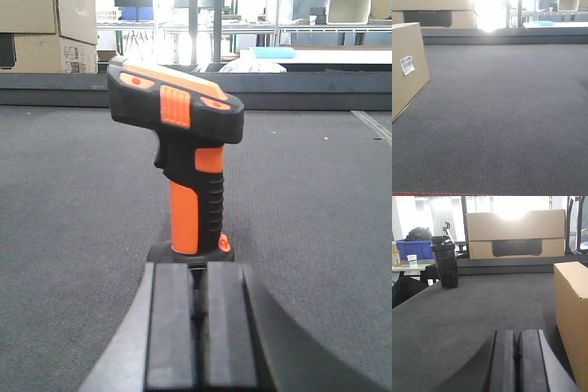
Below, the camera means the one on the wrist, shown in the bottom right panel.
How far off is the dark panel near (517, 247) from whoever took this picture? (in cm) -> 98.0
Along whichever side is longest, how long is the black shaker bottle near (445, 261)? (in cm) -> 20.2
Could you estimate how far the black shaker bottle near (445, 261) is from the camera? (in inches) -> 30.1
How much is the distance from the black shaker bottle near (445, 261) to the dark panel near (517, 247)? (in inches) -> 14.3
